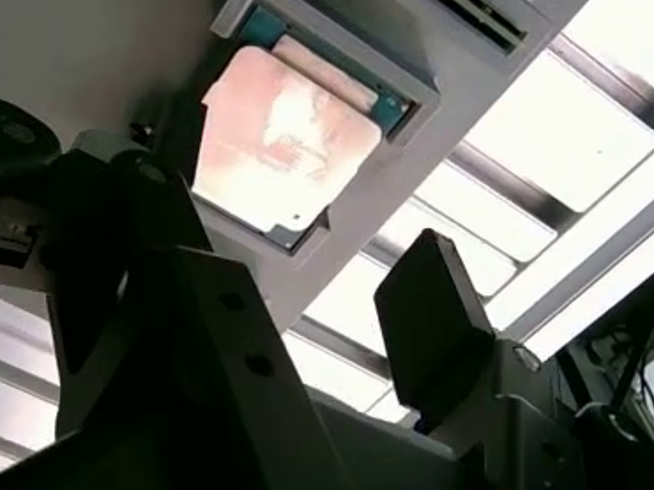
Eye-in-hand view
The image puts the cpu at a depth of 17.5 cm.
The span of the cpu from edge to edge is 4.1 cm.
